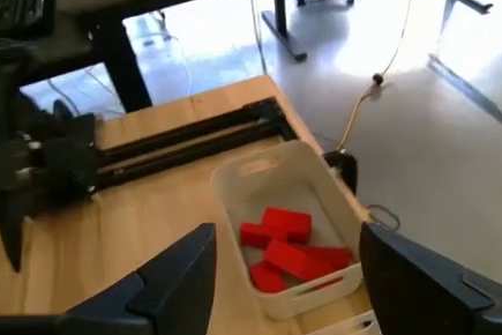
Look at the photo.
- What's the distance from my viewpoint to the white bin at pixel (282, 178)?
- 20.8 inches.
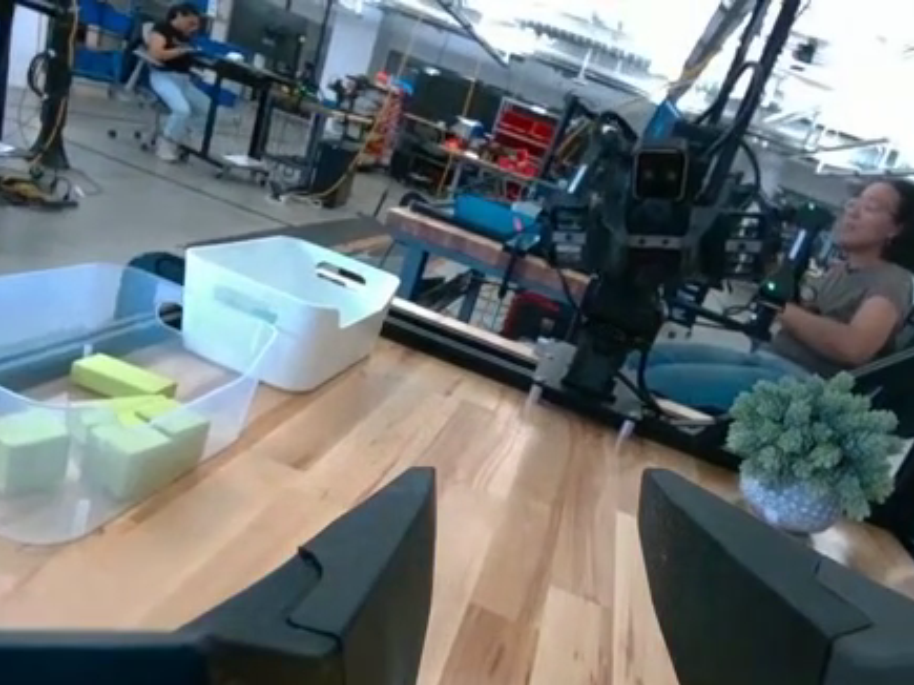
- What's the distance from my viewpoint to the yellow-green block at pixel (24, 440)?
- 11.5 inches.
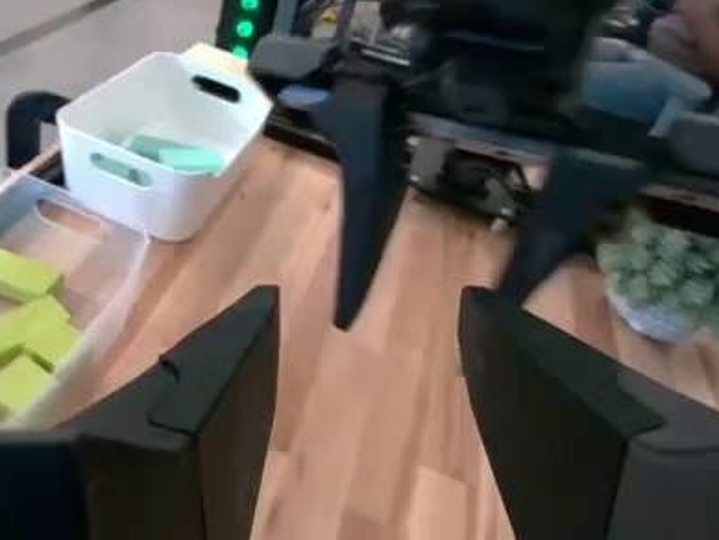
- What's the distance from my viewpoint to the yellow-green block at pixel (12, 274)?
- 16.7 inches.
